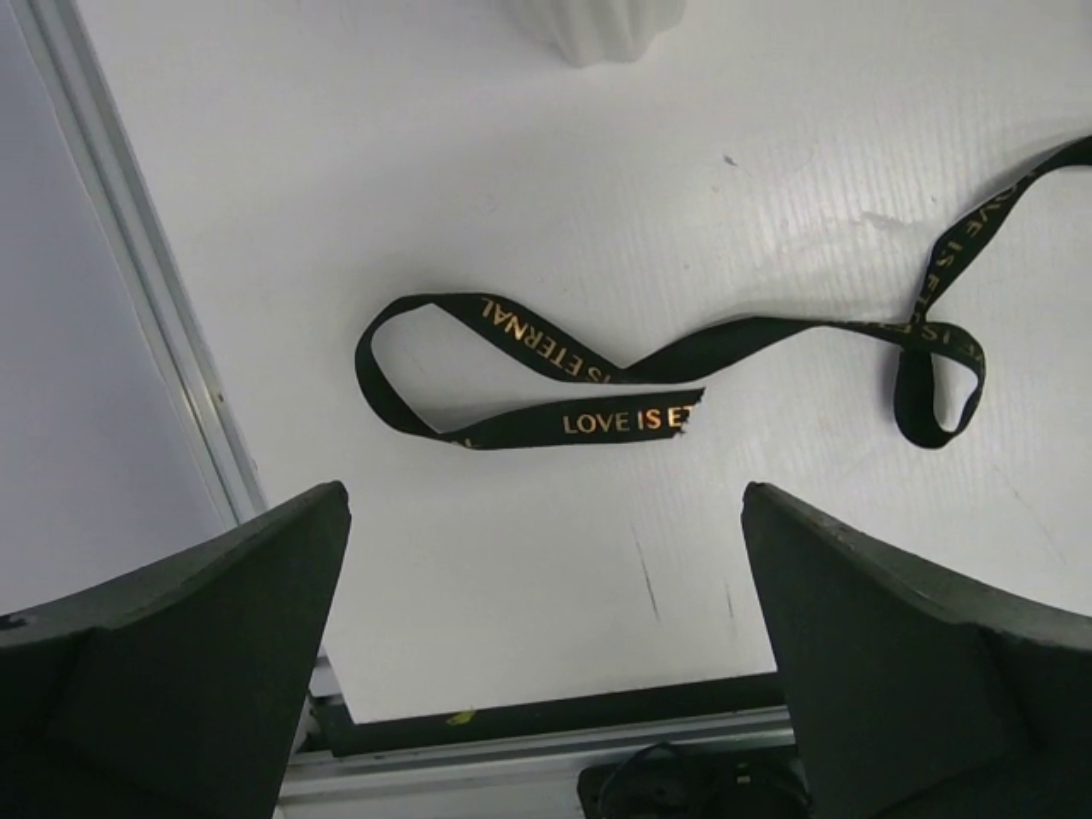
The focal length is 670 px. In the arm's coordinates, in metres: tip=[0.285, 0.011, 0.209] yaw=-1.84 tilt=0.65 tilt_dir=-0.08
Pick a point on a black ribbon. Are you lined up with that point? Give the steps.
Black ribbon: at (645, 417)
Going straight down, the gripper lands at: (603, 364)
Gap right in the picture ~ 0.021 m
Gap up in the picture ~ -0.028 m
Picture right, in the arm's axes = (cos(yaw), sin(yaw)) = (cos(-1.84), sin(-1.84)) = (-0.266, -0.964)
Picture up, in the arm's axes = (-sin(yaw), cos(yaw)) = (0.964, -0.266)
Move = gap right * picture right + gap up * picture up = 0.021 * (-0.266, -0.964) + (-0.028) * (0.964, -0.266) = (-0.033, -0.013) m
New position = tip + move = (0.285, 0.011) + (-0.033, -0.013) = (0.252, -0.002) m
Length of the move = sqrt((-0.033)**2 + (-0.013)**2) = 0.035 m
Lined up (within 0.02 m)? 0.035 >= 0.02, so no
